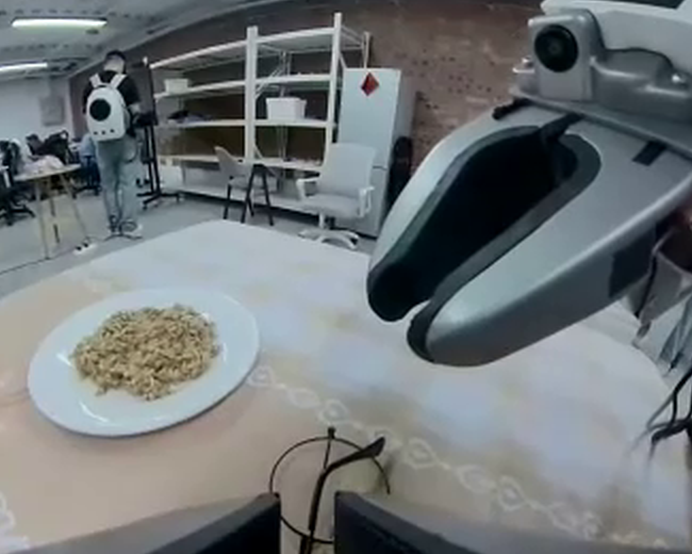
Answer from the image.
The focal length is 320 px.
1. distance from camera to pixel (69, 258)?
About 212.2 centimetres.
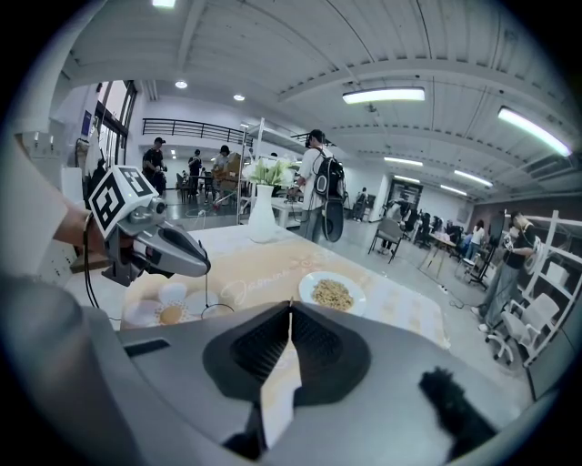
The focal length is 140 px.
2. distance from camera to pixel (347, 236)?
About 346.6 centimetres.
